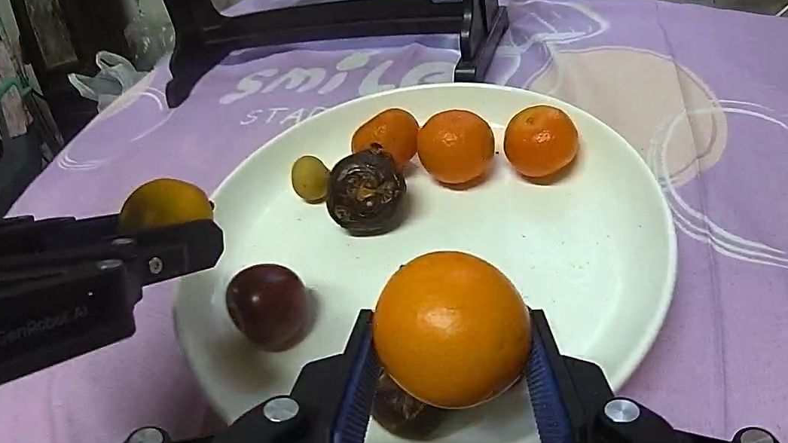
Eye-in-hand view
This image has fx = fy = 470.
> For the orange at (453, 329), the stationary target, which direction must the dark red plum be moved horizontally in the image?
Right.
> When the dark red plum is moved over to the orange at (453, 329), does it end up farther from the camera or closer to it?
Closer.
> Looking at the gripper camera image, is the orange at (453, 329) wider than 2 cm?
Yep.
